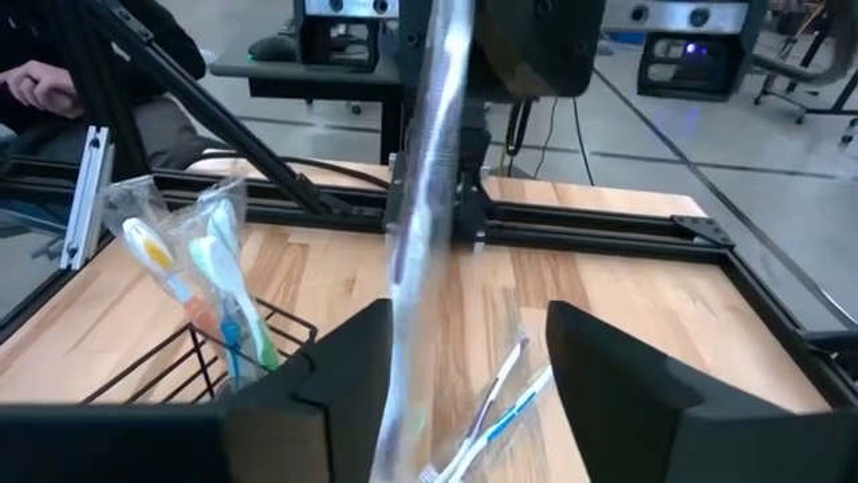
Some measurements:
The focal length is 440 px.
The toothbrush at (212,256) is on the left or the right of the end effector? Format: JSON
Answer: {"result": "left"}
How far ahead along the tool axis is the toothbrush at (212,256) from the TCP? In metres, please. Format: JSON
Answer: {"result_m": 0.093}
